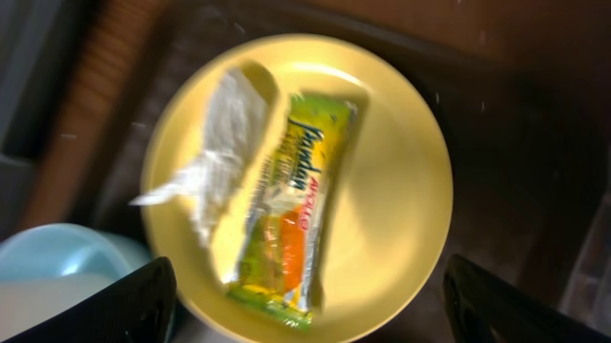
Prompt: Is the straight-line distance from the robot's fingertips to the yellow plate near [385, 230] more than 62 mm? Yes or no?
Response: Yes.

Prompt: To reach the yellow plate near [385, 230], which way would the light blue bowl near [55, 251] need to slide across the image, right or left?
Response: Right.

